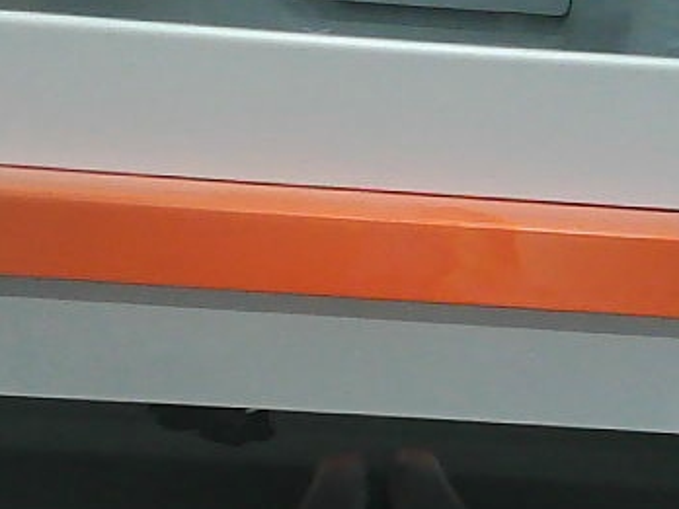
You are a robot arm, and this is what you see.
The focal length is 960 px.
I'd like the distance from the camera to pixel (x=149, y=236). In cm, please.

22.8 cm

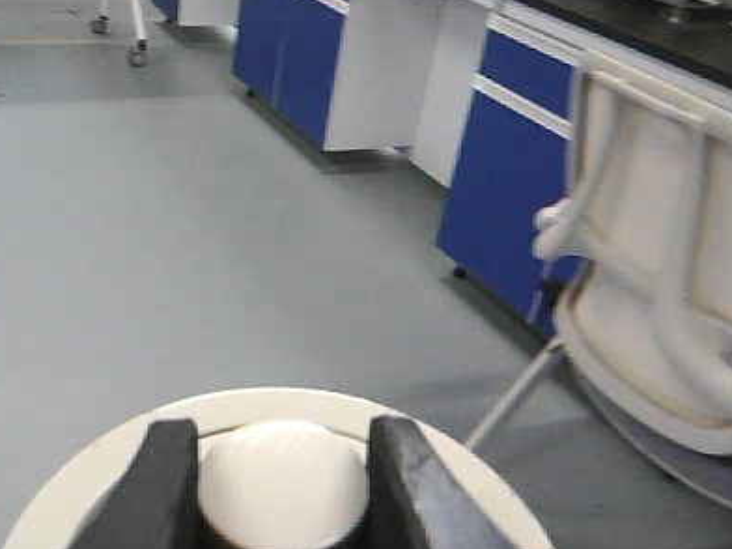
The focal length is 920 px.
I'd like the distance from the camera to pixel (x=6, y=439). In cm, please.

161.9 cm

